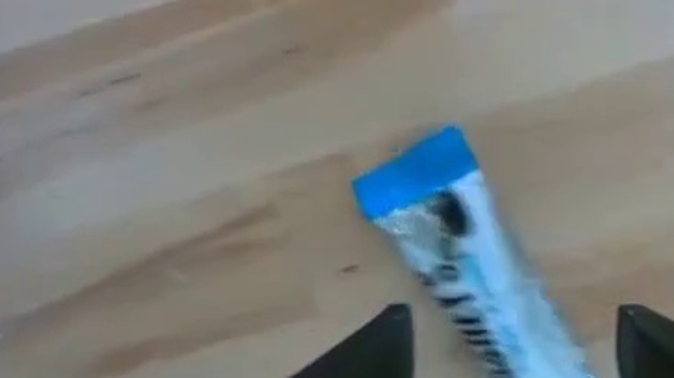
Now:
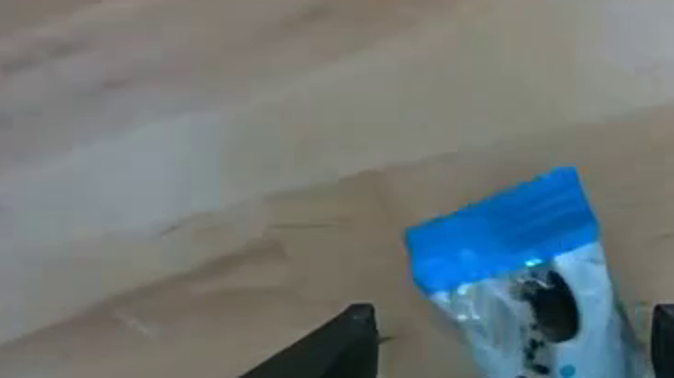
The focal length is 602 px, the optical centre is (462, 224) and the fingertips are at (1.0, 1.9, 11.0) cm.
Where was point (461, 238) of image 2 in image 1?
[390, 180]
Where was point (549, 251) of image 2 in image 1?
[447, 181]
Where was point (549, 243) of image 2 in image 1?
[446, 176]
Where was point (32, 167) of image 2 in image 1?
[86, 167]
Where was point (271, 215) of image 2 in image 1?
[265, 188]
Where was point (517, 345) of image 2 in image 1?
[433, 244]
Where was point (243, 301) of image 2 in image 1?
[248, 249]
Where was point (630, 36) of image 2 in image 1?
[502, 55]
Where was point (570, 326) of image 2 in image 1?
[467, 226]
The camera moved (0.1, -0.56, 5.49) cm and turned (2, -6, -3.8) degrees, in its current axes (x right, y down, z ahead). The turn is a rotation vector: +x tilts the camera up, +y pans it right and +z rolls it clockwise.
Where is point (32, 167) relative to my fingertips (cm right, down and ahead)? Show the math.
Same point in image 1: (86, 167)
Lens distortion: small
With the camera's turn undone = (86, 167) rotated by (-2, 6, 3.8) degrees = (173, 169)
Shift in x = 173 − 32 = 141 px
Pixels from centre = 173 − 462 = -289 px
Depth = (focal length × move right − pixels from centre × move ahead) / shift = (602 × 0.1 − (-289) × 5.49) / 141 = (60.2 − (-1586.61)) / 141 = 1646.81 / 141 = 11.7 cm
Right of the camera = (x − centre x) × depth / focal length = (32 − 462) × 11.7 / 602 = -8.4 cm
Down from the camera = (y − centre y) × depth / focal length = (167 − 224) × 11.7 / 602 = -1.1 cm
Offset = (right, down, depth) − fingertips = (-8.4, -1.1, 11.7) − (1.0, 1.9, 11.0) = (-9.4, -3.0, 0.7) cm
Between the fingers? no
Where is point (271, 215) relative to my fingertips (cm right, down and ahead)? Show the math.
Same point in image 1: (265, 188)
Lens distortion: small
With the camera's turn undone = (265, 188) rotated by (-2, 6, 3.8) degrees = (335, 199)
Shift in x = 335 − 271 = 64 px
Pixels from centre = 335 − 462 = -127 px
Depth = (focal length × move right − pixels from centre × move ahead) / shift = (602 × 0.1 − (-127) × 5.49) / 64 = (60.2 − (-697.23)) / 64 = 757.43 / 64 = 11.8 cm
Right of the camera = (x − centre x) × depth / focal length = (271 − 462) × 11.8 / 602 = -3.7 cm
Down from the camera = (y − centre y) × depth / focal length = (215 − 224) × 11.8 / 602 = -0.2 cm
Offset = (right, down, depth) − fingertips = (-3.7, -0.2, 11.8) − (1.0, 1.9, 11.0) = (-4.7, -2.1, 0.8) cm
Between the fingers? maybe
